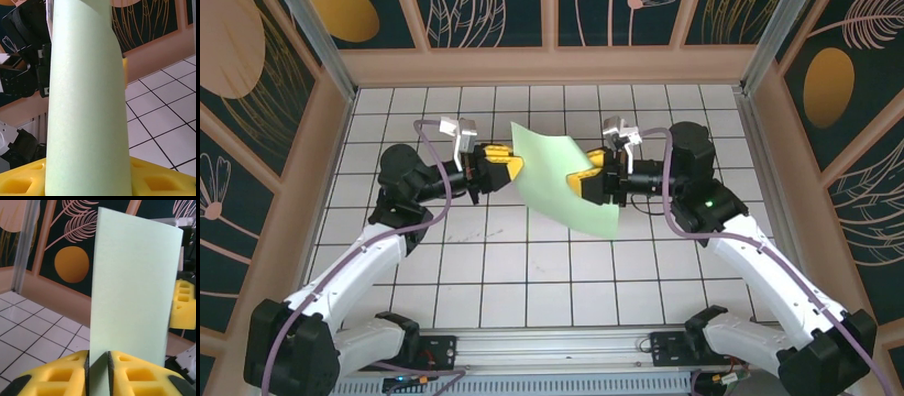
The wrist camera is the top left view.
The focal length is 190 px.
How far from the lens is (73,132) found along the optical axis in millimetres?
60

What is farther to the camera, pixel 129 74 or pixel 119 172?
pixel 129 74

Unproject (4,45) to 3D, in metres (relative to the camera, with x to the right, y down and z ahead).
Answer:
(-0.336, -0.190, 0.644)

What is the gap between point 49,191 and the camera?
6.0 centimetres

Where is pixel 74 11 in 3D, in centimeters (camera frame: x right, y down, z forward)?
(-0.9, -3.2, 6.8)

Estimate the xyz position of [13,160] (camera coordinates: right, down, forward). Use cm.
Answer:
(-21.3, 15.8, 45.3)

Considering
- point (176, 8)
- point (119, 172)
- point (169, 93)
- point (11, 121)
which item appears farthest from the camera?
point (11, 121)

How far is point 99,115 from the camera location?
0.202 ft

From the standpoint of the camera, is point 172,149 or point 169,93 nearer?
point 172,149

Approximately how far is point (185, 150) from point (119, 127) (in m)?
0.462

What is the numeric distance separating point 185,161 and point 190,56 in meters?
0.508

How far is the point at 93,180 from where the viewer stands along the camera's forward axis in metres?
0.057

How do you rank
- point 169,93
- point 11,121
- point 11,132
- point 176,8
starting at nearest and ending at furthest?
point 11,132, point 169,93, point 176,8, point 11,121

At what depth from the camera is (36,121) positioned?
77.8 cm

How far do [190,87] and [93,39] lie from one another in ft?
2.137

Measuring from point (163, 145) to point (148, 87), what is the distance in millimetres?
280

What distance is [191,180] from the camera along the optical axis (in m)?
0.068

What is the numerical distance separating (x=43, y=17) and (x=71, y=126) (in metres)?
0.247

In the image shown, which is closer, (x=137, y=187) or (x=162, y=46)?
(x=137, y=187)

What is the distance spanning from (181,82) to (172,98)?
0.298ft

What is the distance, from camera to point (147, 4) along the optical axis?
2.332 ft

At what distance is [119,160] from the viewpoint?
0.062 m

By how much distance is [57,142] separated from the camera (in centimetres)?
6.1
